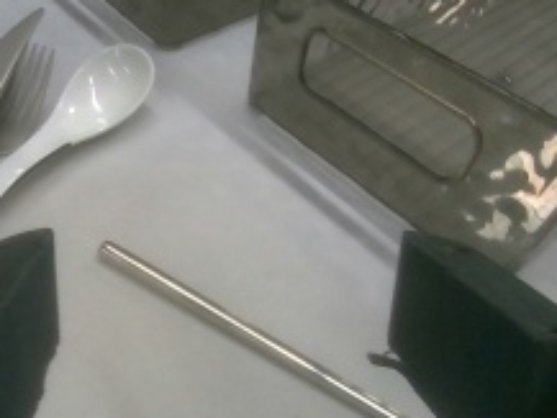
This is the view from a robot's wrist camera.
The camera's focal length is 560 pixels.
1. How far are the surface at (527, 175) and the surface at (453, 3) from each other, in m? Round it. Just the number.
0.22
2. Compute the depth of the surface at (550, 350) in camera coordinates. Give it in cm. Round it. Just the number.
7
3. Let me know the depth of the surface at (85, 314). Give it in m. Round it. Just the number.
0.20
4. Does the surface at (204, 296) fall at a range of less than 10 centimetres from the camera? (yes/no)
No.
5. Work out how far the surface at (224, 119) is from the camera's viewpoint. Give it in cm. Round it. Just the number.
29
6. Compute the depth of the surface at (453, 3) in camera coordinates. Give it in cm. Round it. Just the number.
39
